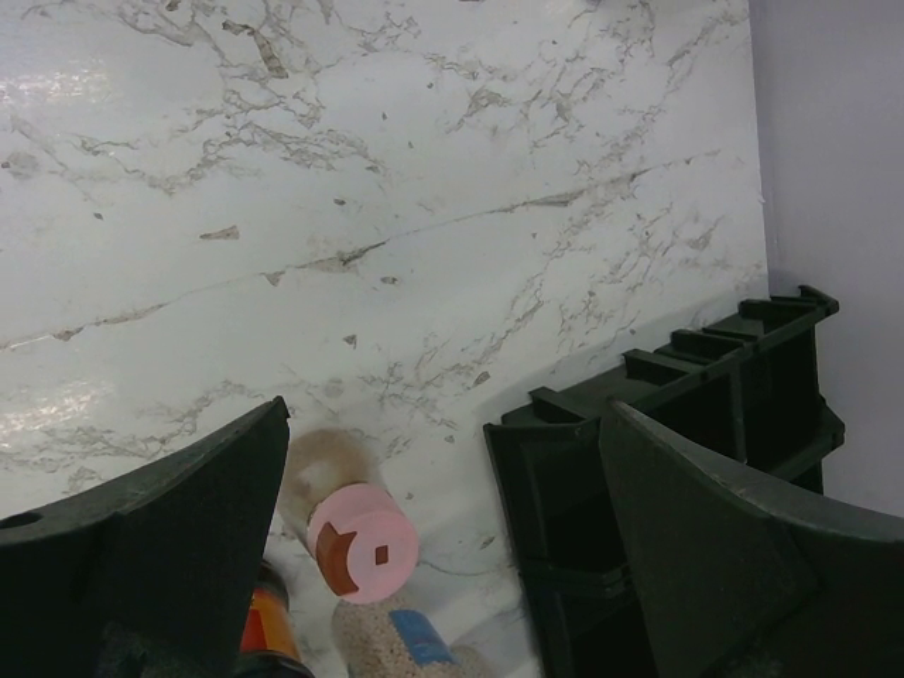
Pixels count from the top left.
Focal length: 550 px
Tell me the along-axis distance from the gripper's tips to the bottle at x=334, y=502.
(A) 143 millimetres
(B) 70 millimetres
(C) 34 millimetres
(C)
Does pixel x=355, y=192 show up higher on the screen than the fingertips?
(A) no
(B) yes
(B)
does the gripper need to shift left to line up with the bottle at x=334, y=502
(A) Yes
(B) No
(A)
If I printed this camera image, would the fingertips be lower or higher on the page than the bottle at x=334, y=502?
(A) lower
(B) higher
(B)
